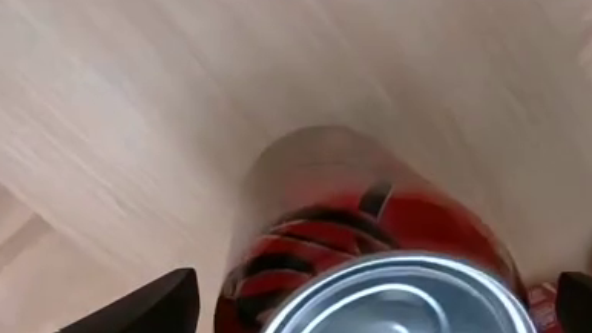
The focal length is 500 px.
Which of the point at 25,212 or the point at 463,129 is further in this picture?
the point at 25,212

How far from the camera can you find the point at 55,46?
188 mm

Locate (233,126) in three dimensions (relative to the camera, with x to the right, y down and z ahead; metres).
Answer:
(-0.023, -0.015, 0.197)

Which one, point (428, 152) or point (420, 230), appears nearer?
point (420, 230)

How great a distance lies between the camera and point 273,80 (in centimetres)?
19.4

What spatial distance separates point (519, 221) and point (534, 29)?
3.16 inches

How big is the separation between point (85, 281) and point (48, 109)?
98 mm

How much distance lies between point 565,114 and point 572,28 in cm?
6.4

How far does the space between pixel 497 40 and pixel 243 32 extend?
0.099 m

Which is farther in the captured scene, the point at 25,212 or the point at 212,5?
the point at 25,212

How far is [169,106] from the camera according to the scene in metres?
0.194

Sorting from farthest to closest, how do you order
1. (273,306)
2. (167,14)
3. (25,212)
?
(25,212)
(167,14)
(273,306)

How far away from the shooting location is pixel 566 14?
0.779ft

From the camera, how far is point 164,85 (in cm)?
19.2

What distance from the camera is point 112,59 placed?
0.622 ft

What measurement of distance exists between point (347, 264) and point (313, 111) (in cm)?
12.3

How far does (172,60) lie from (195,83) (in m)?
0.011

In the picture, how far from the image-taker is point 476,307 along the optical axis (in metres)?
0.083

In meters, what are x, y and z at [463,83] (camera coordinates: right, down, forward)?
(0.068, -0.033, 0.197)

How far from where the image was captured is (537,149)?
8.02 inches

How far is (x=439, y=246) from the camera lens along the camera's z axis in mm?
82

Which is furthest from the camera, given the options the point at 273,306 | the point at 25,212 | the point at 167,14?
the point at 25,212

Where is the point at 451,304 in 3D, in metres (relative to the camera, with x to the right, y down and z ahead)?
(0.027, 0.024, 0.083)
